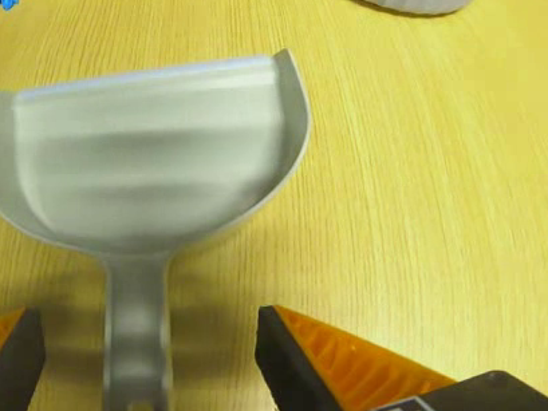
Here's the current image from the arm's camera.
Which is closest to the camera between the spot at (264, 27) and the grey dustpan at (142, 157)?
the grey dustpan at (142, 157)
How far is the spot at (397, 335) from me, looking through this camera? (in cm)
23.0 centimetres
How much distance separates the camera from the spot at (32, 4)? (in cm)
30.8 centimetres
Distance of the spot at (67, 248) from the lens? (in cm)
21.8 centimetres
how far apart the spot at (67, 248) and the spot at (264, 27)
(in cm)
23.5 centimetres
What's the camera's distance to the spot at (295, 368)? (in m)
0.122 metres
